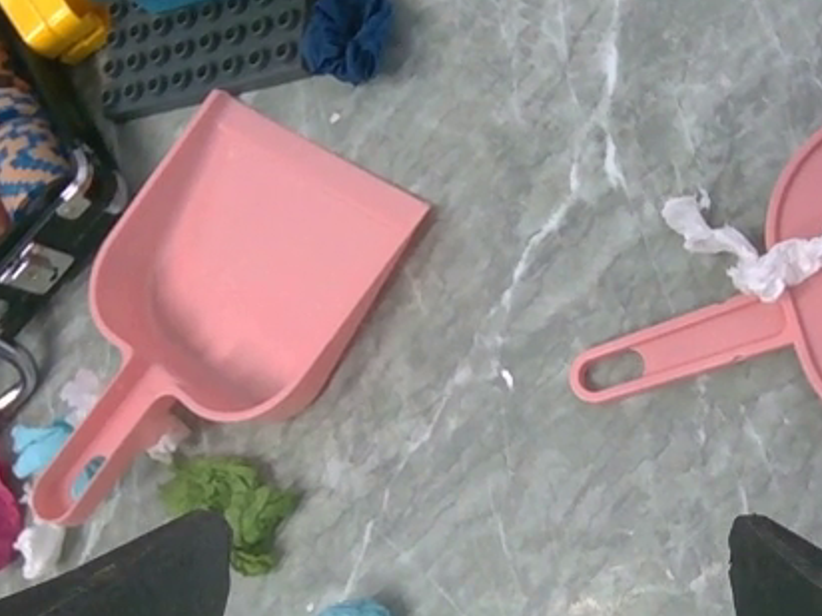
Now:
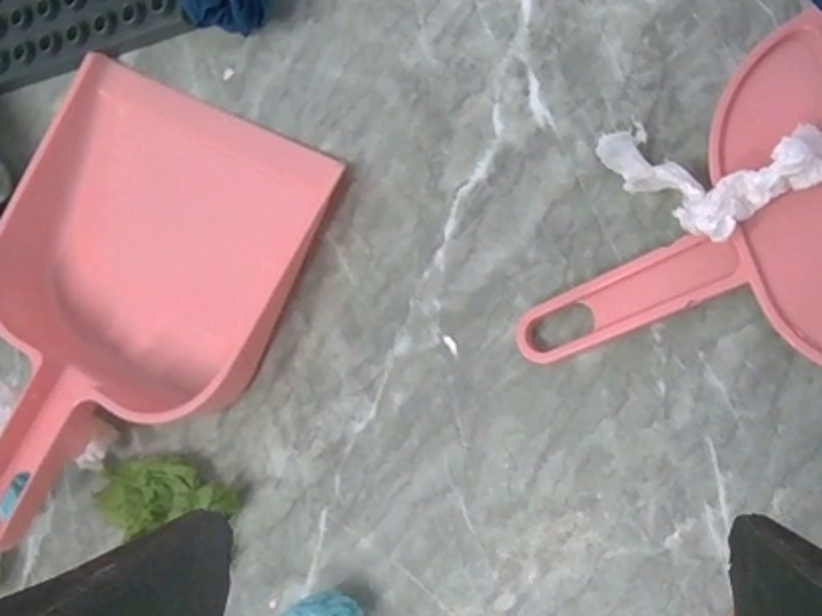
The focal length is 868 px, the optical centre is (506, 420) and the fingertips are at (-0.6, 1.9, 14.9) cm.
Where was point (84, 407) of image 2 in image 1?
[163, 402]
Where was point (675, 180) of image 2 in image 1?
[732, 243]
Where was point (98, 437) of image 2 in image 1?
[172, 431]
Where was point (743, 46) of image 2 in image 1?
[807, 130]
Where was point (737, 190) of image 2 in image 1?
[789, 256]
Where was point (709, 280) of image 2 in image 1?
[756, 338]
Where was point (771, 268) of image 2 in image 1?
[815, 331]
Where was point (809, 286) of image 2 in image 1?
out of view
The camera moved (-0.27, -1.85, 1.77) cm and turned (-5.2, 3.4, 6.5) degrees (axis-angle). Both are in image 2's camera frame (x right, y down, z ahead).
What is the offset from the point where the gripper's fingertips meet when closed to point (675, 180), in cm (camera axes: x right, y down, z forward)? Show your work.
Match in image 1: (732, 243)
Lens distortion: small
Without the rotation = (732, 243) rotated by (5.2, -3.4, -6.5) degrees = (657, 140)
Disparity in y = 140 - 180 = -40 px
Pixels from centre = 140 - 420 = -280 px
Depth = (focal length * move down - pixels from centre * move ahead) / disparity = (868 * (-1.85) - (-280) * 1.77) / (-40) = (-1605.8 - (-495.6)) / (-40) = -1110.2 / (-40) = 27.8 cm
Right of the camera = (x - centre x) * depth / focal length = (675 - 506) * 27.8 / 868 = 5.4 cm
Down from the camera = (y - centre y) * depth / focal length = (180 - 420) * 27.8 / 868 = -7.7 cm
From the fingertips = (right, down, depth) - fingertips = (5.4, -7.7, 27.8) - (-0.6, 1.9, 14.9) = (6.0, -9.6, 12.9) cm
Is that point where the fingertips would close? no
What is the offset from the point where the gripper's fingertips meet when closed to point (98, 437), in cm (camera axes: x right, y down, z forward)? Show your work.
Match in image 1: (172, 431)
Lens distortion: small
Without the rotation = (172, 431) rotated by (5.2, -3.4, -6.5) degrees = (110, 393)
Disparity in y = 393 - 437 = -44 px
Pixels from centre = 393 - 420 = -27 px
Depth = (focal length * move down - pixels from centre * move ahead) / disparity = (868 * (-1.85) - (-27) * 1.77) / (-44) = (-1605.8 - (-47.79)) / (-44) = -1558.01 / (-44) = 35.4 cm
Right of the camera = (x - centre x) * depth / focal length = (98 - 506) * 35.4 / 868 = -16.6 cm
Down from the camera = (y - centre y) * depth / focal length = (437 - 420) * 35.4 / 868 = 0.7 cm
From the fingertips = (right, down, depth) - fingertips = (-16.6, 0.7, 35.4) - (-0.6, 1.9, 14.9) = (-16.0, -1.2, 20.5) cm
Is that point where the fingertips would close? no
